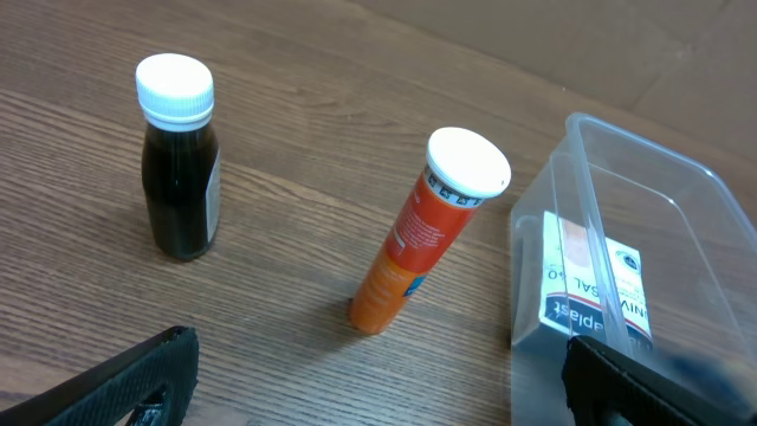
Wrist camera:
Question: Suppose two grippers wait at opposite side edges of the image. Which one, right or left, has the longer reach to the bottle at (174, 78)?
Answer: right

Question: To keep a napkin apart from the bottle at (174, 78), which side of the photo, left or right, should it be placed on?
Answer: right

